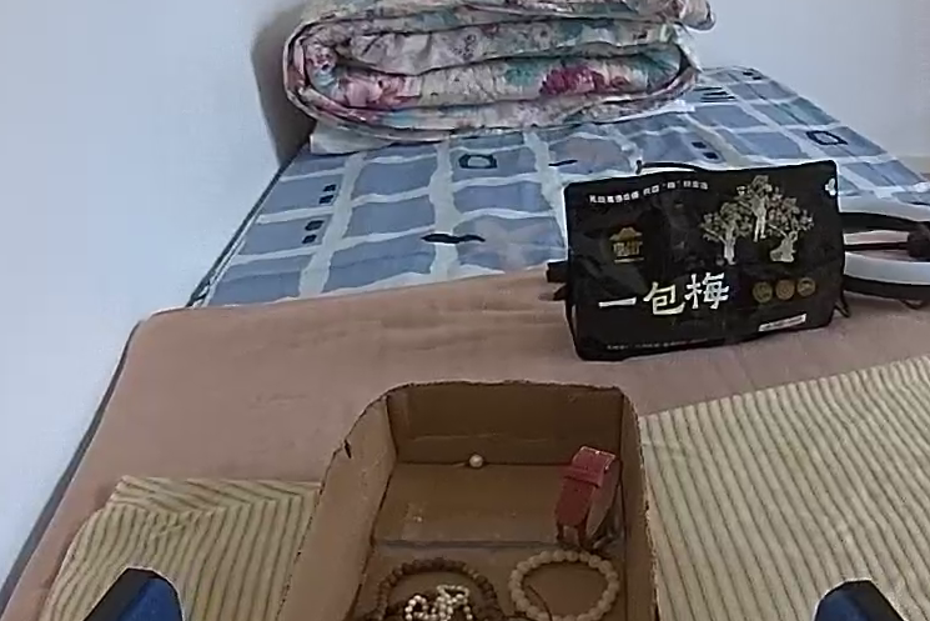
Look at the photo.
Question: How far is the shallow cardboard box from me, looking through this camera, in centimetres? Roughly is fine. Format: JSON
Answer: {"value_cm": 39}

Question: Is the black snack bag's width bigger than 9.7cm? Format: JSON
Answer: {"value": true}

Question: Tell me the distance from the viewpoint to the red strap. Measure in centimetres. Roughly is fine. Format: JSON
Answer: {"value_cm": 41}

